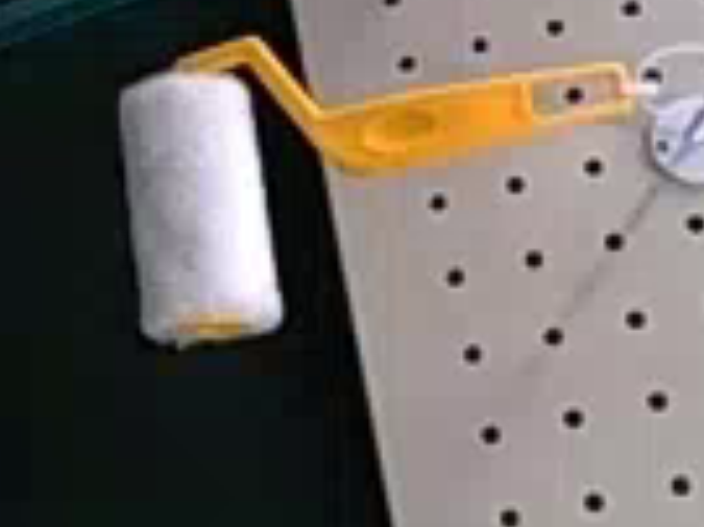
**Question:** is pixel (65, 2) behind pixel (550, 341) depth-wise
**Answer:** no

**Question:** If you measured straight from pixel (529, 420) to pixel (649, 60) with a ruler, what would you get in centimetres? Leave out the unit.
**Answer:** 14

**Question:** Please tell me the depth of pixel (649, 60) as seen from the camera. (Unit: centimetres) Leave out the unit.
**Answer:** 43

